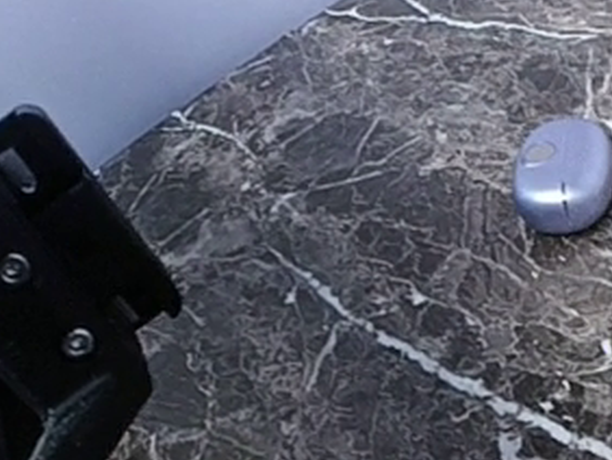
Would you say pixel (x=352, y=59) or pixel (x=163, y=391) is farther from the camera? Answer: Pixel (x=352, y=59) is the farther one.
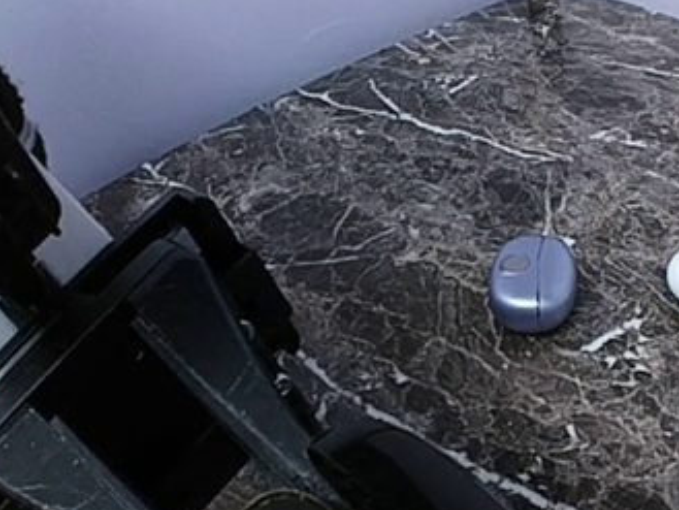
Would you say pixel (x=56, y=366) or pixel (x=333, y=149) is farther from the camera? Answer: Pixel (x=333, y=149) is the farther one.
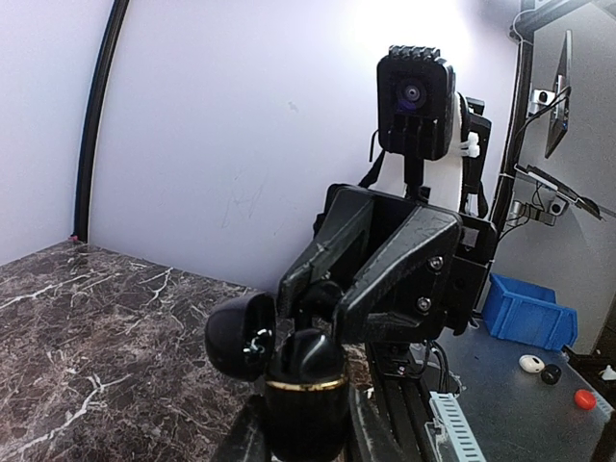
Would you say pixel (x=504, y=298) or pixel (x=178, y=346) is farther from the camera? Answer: Pixel (x=504, y=298) is the farther one.
